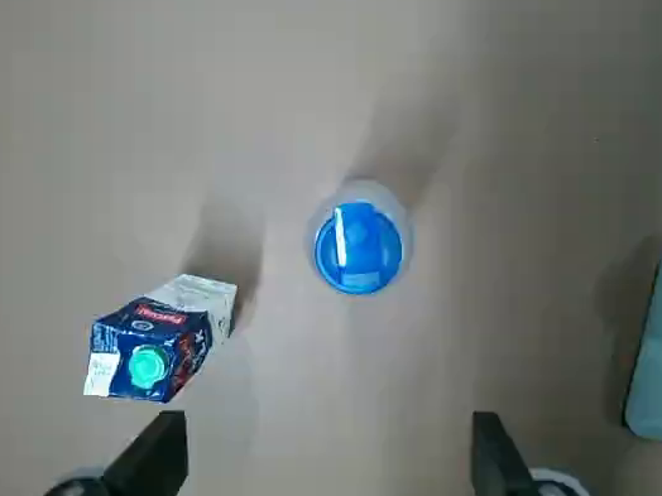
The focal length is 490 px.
Q: Is point (555, 444) nearer the camera than point (139, 335), or is it the reverse?
A: Point (139, 335)
Q: At what distance from the camera does point (433, 152) appear?
A: 22.3 in
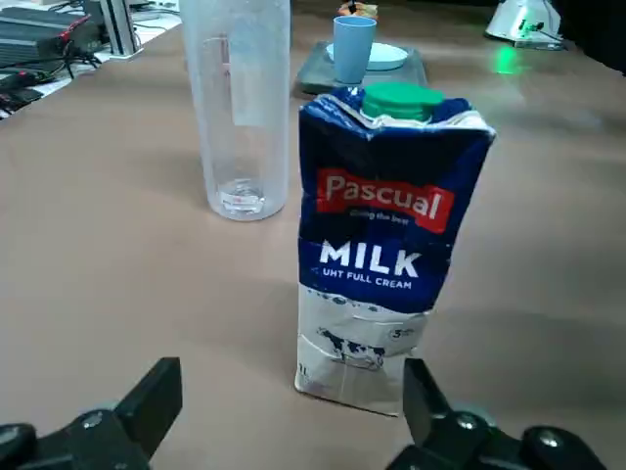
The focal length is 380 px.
Q: Is point (169, 253) nearer the camera than point (248, 419), or is it the reverse?
A: Point (248, 419)
Q: At what distance from the camera does point (122, 260) appear?
A: 13.7 in
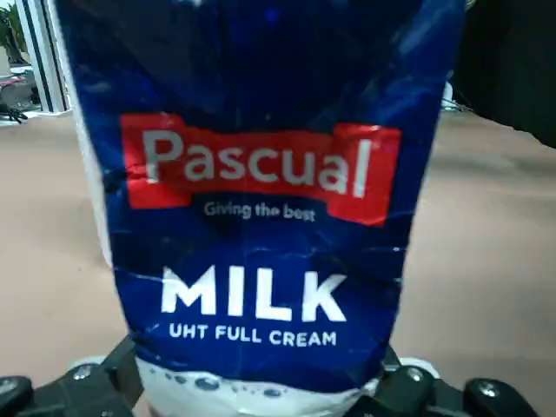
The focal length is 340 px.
Q: Is point (13, 282) nearer the camera than point (208, 242), or is it the reverse?
A: Point (208, 242)
Q: At what distance from the camera does point (146, 252) appear?
A: 2.8 in
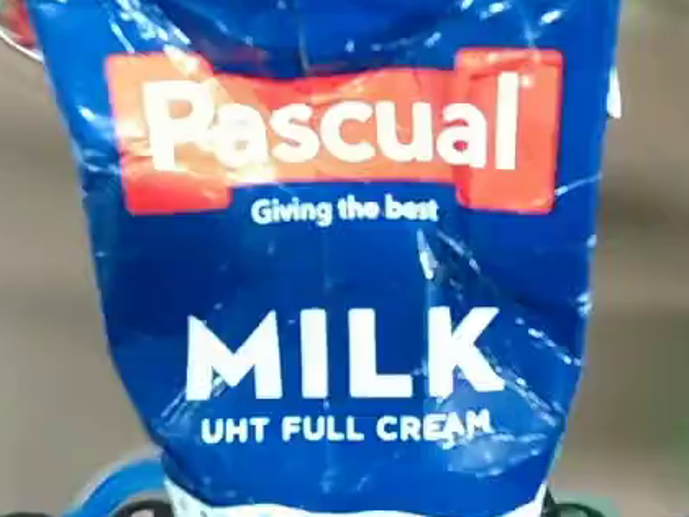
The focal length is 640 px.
Q: At what distance from the camera does point (194, 215) appear?
A: 3.0 in
